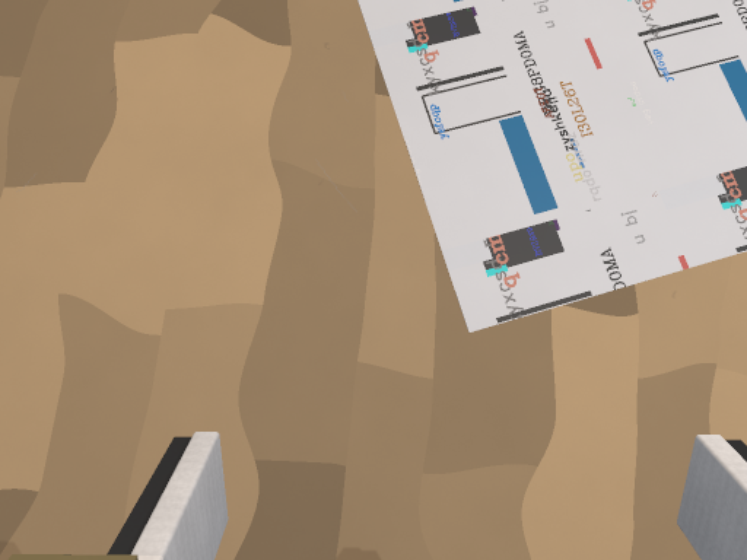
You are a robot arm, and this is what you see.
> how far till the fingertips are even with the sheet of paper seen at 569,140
roughly 15.8 cm
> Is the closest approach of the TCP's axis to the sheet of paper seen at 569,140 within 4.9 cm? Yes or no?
no
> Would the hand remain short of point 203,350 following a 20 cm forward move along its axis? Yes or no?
no
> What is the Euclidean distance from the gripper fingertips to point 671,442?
roughly 14.4 cm
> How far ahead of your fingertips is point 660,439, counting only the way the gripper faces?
roughly 8.9 cm
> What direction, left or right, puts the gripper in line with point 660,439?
right
